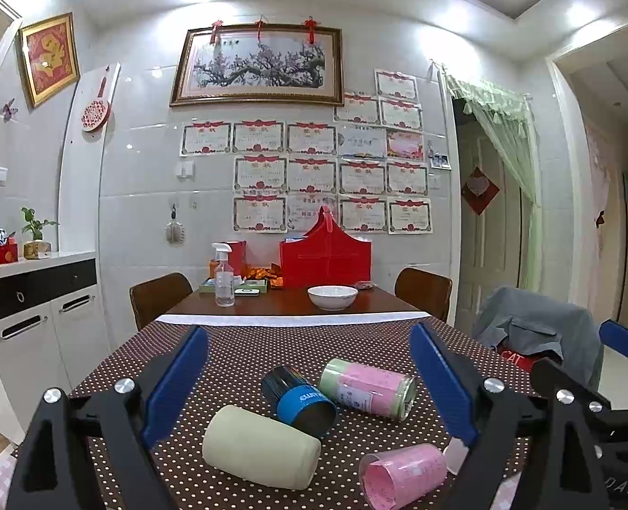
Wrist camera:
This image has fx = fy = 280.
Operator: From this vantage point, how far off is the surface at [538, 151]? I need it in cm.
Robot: It's roughly 163.9 cm from the lens.
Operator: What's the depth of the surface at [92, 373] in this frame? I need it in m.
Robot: 0.382 m from the camera.
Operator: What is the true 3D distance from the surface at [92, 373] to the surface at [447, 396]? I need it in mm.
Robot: Estimated: 582 mm.
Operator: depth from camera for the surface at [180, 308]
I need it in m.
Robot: Approximately 0.881 m.
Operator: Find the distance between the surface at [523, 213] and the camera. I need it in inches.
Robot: Estimated at 71.5 in.
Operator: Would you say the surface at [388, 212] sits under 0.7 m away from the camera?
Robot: No.
